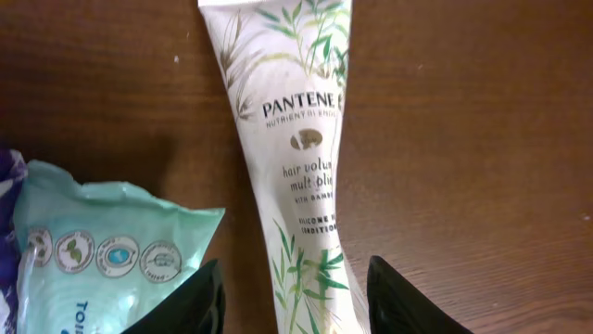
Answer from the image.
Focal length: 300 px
Input: If a horizontal line swept down the image from its top edge, which would it touch first, the tube at pixel 281,38 or the mint-green packet at pixel 114,244?
A: the mint-green packet
B: the tube
Output: B
Input: Dragging the mouse pointer from the mint-green packet at pixel 114,244 to the tube at pixel 281,38 in this image, which way would it move, left or right?
A: right
B: left
Output: A
Input: Would a person facing the camera see the mint-green packet at pixel 114,244 to the left of the tube at pixel 281,38?
A: yes
B: no
Output: B
